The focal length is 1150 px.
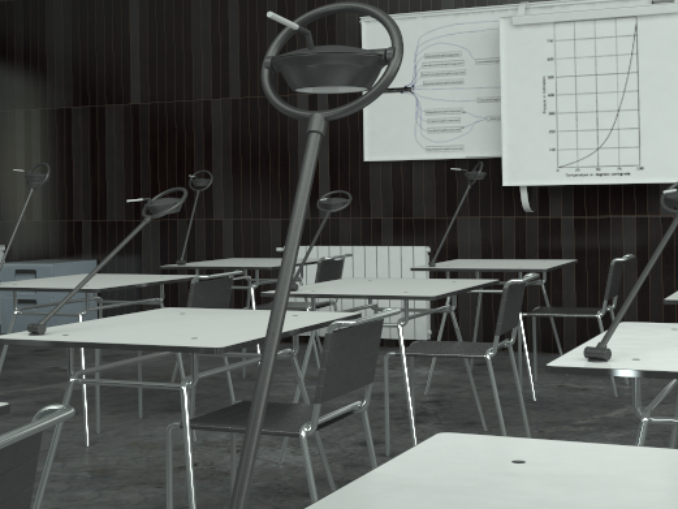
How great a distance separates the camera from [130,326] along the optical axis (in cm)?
325

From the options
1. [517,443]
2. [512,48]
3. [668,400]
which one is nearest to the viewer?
[517,443]

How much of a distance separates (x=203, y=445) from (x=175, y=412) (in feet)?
2.65

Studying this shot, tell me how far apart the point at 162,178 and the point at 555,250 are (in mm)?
2967

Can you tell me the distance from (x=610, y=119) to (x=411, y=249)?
1.57m

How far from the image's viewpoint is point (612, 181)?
23.0 ft

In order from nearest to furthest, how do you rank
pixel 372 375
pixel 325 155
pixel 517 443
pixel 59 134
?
1. pixel 517 443
2. pixel 372 375
3. pixel 325 155
4. pixel 59 134

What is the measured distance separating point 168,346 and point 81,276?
291cm

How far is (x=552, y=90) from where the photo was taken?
714 cm

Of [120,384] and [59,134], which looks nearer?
[120,384]

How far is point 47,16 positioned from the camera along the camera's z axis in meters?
8.89

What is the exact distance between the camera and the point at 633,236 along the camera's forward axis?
7.21 meters

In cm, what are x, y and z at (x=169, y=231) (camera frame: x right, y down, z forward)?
(-125, -17, 852)

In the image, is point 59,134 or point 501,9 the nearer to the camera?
point 501,9

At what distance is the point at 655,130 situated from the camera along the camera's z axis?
272 inches

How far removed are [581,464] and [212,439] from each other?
3559 millimetres

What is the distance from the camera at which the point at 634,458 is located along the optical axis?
1.52 meters

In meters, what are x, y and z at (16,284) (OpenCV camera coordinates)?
(-1.42, 0.13, 5.07)

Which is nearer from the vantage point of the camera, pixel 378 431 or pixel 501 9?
pixel 378 431

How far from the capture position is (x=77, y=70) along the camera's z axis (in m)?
8.80

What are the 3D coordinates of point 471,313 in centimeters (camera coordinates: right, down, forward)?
(87, 38, 766)

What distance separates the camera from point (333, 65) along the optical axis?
1.09m

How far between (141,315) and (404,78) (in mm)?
4504
